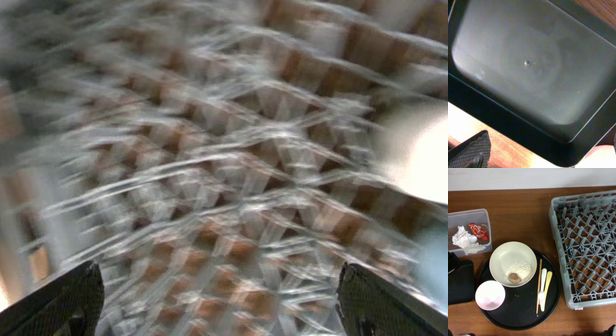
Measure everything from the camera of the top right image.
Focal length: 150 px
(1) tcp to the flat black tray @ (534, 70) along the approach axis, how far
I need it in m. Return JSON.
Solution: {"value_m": 0.138}
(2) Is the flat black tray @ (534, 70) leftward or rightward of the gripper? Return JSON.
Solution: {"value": "left"}
